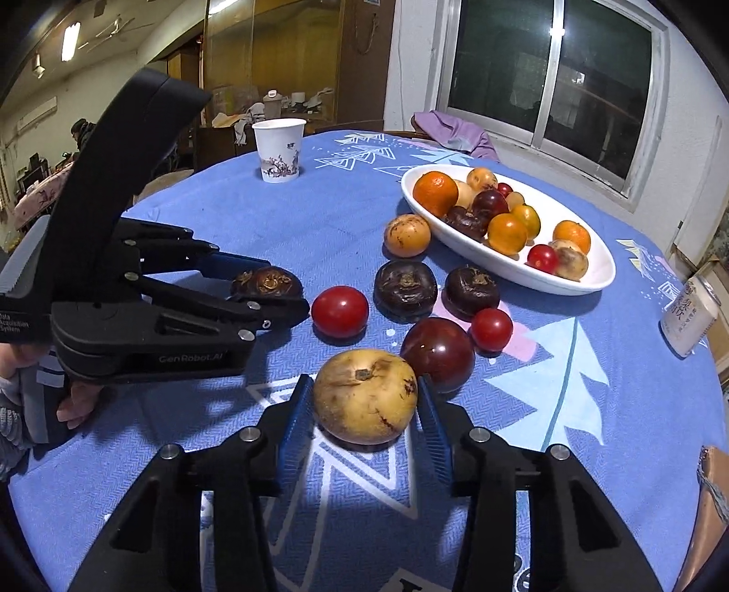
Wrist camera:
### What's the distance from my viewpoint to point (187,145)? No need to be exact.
~1.32 m

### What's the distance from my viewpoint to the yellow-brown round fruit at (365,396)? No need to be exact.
~0.11 m

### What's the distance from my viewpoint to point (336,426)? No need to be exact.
~0.11 m

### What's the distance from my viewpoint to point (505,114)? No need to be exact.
~1.04 m

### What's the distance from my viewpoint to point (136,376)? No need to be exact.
~0.07 m

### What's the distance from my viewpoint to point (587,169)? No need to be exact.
~0.92 m

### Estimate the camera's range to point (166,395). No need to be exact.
~0.13 m

